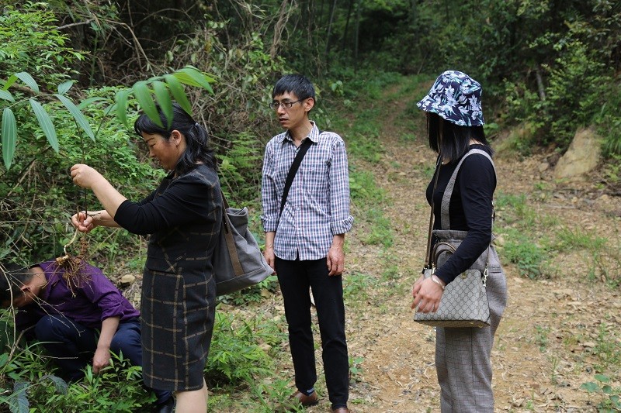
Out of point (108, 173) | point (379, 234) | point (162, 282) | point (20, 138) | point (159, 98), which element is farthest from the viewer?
point (379, 234)

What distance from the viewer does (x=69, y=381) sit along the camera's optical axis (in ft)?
10.0

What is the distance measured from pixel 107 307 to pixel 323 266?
1181mm

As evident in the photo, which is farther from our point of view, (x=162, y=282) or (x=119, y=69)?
(x=119, y=69)

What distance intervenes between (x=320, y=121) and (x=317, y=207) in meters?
6.16

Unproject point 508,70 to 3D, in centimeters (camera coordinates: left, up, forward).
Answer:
(-386, 267, 1073)

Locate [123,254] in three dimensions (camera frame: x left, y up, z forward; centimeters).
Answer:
(170, -44, 500)

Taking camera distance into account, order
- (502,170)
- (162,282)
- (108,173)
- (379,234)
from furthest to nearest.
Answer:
1. (502,170)
2. (379,234)
3. (108,173)
4. (162,282)

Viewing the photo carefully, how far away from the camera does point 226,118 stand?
22.0 feet

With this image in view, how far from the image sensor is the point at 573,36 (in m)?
9.02

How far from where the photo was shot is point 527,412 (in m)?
3.19

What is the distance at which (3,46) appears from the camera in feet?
9.34

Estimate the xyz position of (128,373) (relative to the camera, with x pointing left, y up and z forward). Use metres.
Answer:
(0.93, -0.86, 2.82)

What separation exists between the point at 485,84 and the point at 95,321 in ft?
32.1

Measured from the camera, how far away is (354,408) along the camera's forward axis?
10.6 feet

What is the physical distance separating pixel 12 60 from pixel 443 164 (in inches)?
92.6

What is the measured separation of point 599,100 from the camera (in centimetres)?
818

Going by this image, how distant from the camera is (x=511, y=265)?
548 cm

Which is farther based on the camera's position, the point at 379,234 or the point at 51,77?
the point at 379,234

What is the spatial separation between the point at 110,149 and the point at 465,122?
213cm

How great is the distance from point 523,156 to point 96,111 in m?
7.61

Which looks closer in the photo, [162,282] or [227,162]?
[162,282]

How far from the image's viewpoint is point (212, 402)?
3041 mm
